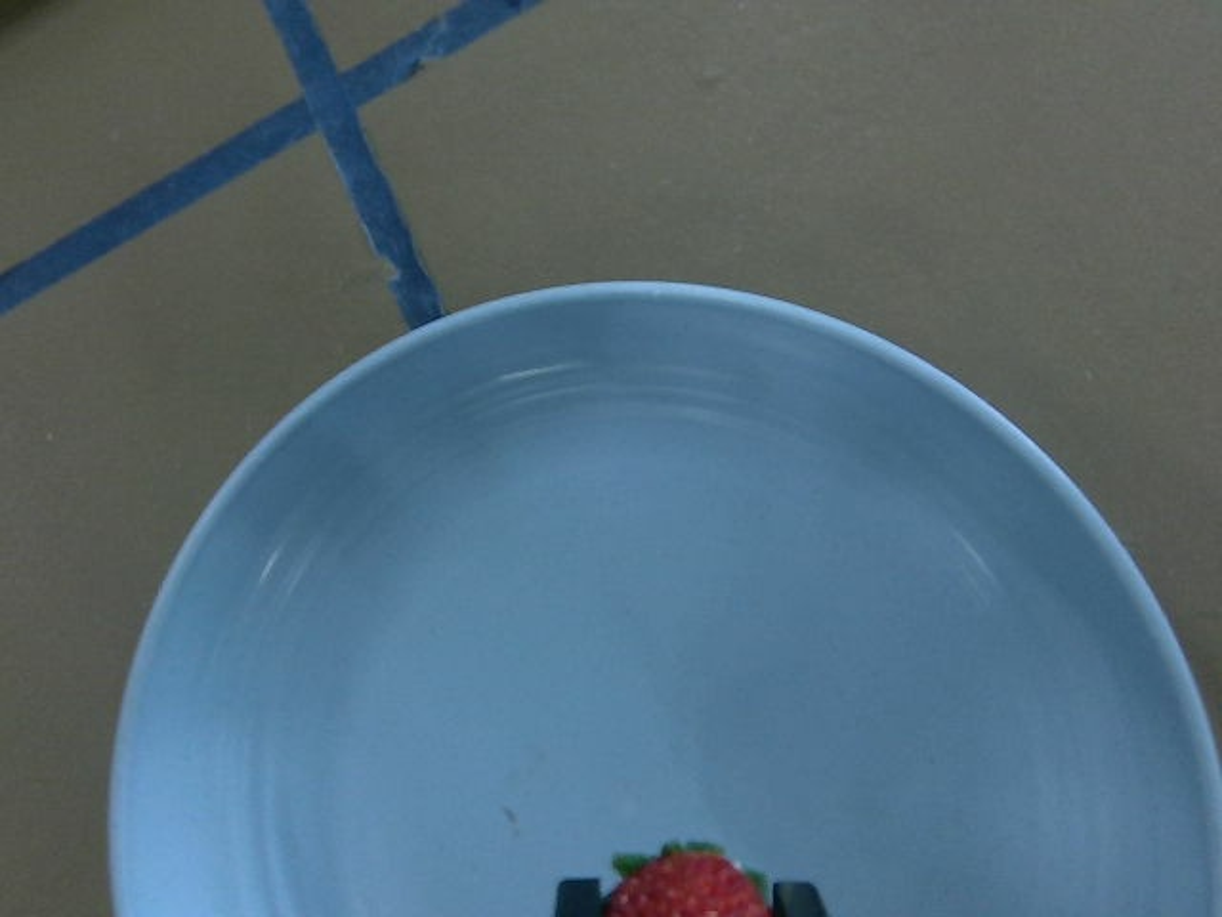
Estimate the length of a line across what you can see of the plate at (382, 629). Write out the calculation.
Physical size ~ 18.2 cm
Edges: (155, 599), (1156, 599)
Size in the image = 1156 - 155 = 1001 px
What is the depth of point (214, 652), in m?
0.181
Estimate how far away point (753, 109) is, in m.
0.189
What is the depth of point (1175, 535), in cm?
16.6
